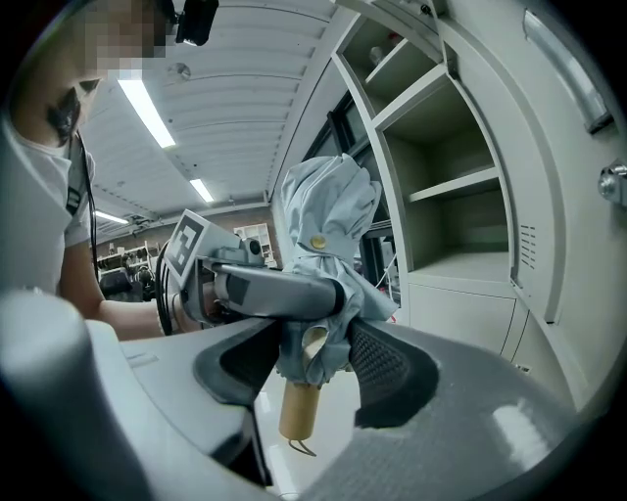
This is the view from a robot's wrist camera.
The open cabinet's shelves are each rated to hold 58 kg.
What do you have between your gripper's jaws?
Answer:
I'm holding a folded, light blue-grey umbrella.
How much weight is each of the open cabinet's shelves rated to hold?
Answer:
58 kg
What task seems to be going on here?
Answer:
A folded umbrella is being handled with grippers beside an open cabinet, perhaps to put it away or take it out.
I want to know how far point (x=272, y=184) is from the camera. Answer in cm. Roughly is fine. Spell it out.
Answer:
three hundred sixty-six centimetres
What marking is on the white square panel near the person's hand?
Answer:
It has a black-and-white square marker pattern, like a fiducial tag.
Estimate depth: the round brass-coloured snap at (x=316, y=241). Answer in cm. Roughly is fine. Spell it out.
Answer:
ten centimetres
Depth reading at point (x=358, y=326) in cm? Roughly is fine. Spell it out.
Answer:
eight centimetres
